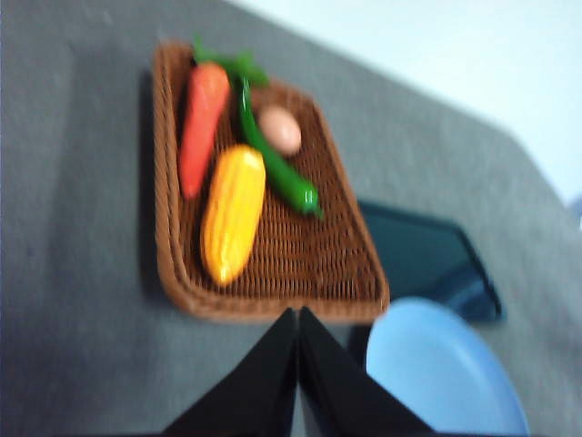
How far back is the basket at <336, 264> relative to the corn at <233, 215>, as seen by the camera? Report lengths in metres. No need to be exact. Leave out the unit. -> 0.06
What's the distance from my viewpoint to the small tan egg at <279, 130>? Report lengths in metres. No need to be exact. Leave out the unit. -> 0.45
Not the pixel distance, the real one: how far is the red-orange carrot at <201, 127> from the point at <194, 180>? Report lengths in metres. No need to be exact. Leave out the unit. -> 0.05
